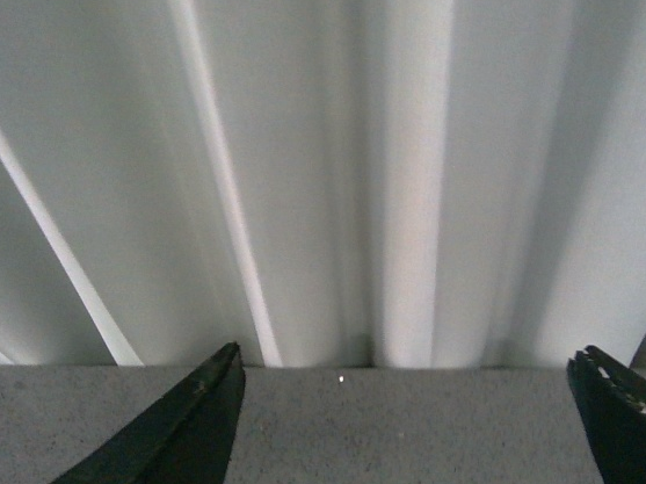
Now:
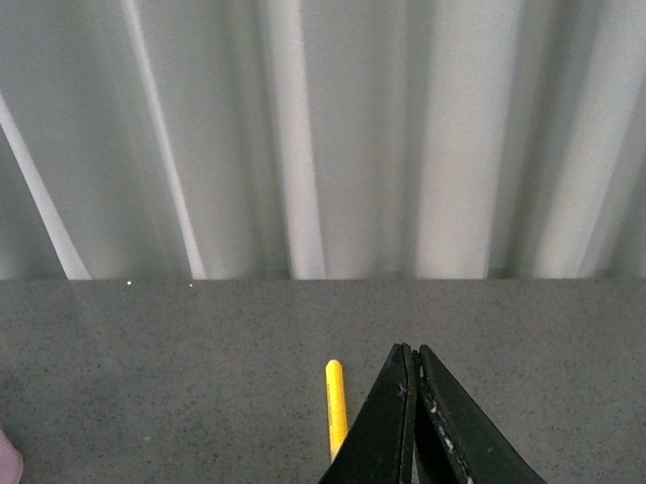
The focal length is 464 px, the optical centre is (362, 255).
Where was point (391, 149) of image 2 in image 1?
[526, 215]
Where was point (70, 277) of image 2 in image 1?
[119, 364]
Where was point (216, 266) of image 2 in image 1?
[295, 353]
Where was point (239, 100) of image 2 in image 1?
[330, 165]
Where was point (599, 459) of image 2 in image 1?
out of view
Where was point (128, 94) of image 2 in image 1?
[179, 155]
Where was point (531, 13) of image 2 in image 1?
out of view
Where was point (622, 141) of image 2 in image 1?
out of view
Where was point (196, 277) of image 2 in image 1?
[270, 364]
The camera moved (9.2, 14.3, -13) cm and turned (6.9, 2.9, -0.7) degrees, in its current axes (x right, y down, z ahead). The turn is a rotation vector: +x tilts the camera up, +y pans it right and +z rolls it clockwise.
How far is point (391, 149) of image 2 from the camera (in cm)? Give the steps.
Same point in image 1: (526, 215)
Lens distortion: small
Corrected for the turn = (526, 215) rotated by (-6.9, -2.9, 0.7) degrees = (500, 273)
Shift in y = 273 − 149 = 124 px
Pixels from centre = 273 − 255 = 18 px
Depth = (focal length × move down − pixels from centre × move ahead) / shift = (464 × 14.3 − 18 × (-13)) / 124 = (6635.2 − (-234)) / 124 = 6869.2 / 124 = 55.4 cm
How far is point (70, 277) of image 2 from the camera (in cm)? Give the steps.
Same point in image 1: (119, 364)
Lens distortion: small
Corrected for the turn = (119, 364) rotated by (-6.9, -2.9, 0.7) degrees = (77, 426)
Shift in y = 426 − 277 = 149 px
Pixels from centre = 426 − 255 = 171 px
Depth = (focal length × move down − pixels from centre × move ahead) / shift = (464 × 14.3 − 171 × (-13)) / 149 = (6635.2 − (-2223)) / 149 = 8858.2 / 149 = 59.5 cm
